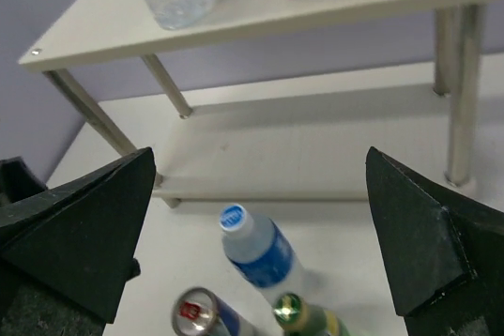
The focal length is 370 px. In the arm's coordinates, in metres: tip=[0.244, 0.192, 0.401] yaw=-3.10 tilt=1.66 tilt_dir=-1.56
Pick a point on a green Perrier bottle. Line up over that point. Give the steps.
Green Perrier bottle: at (302, 321)
Going straight down, the gripper lands: below the picture
Error right in the picture ~ -0.044 m
Error up in the picture ~ 0.002 m
Picture right, in the arm's axes = (cos(yaw), sin(yaw)) = (cos(-3.10), sin(-3.10)) = (-0.999, -0.042)
Picture up, in the arm's axes = (-sin(yaw), cos(yaw)) = (0.042, -0.999)
Move = error right * picture right + error up * picture up = -0.044 * (-0.999, -0.042) + 0.002 * (0.042, -0.999) = (0.044, 0.000) m
Target = tip + move = (0.244, 0.192) + (0.044, 0.000) = (0.288, 0.192) m
Length of the move = sqrt(0.044**2 + 0.000**2) = 0.044 m
Lined up to begin with (within 0.02 m)? 0.044 >= 0.02, so no
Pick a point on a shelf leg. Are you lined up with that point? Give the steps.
Shelf leg: at (468, 39)
Going straight down, the gripper lands: below the picture
Error right in the picture ~ 0.143 m
Error up in the picture ~ 0.175 m
Picture right, in the arm's axes = (cos(yaw), sin(yaw)) = (cos(-3.10), sin(-3.10)) = (-0.999, -0.042)
Picture up, in the arm's axes = (-sin(yaw), cos(yaw)) = (0.042, -0.999)
Move = error right * picture right + error up * picture up = 0.143 * (-0.999, -0.042) + 0.175 * (0.042, -0.999) = (-0.136, -0.181) m
Target = tip + move = (0.244, 0.192) + (-0.136, -0.181) = (0.108, 0.011) m
Length of the move = sqrt((-0.136)**2 + (-0.181)**2) = 0.226 m
Lined up (within 0.02 m)? 0.226 >= 0.02, so no
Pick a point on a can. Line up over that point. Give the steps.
Can: at (202, 317)
Going straight down, the gripper lands: below the picture
Error right in the picture ~ -0.161 m
Error up in the picture ~ 0.026 m
Picture right, in the arm's axes = (cos(yaw), sin(yaw)) = (cos(-3.10), sin(-3.10)) = (-0.999, -0.042)
Picture up, in the arm's axes = (-sin(yaw), cos(yaw)) = (0.042, -0.999)
Move = error right * picture right + error up * picture up = -0.161 * (-0.999, -0.042) + 0.026 * (0.042, -0.999) = (0.162, -0.019) m
Target = tip + move = (0.244, 0.192) + (0.162, -0.019) = (0.406, 0.173) m
Length of the move = sqrt(0.162**2 + (-0.019)**2) = 0.163 m
Lined up to begin with (within 0.02 m)? 0.163 >= 0.02, so no
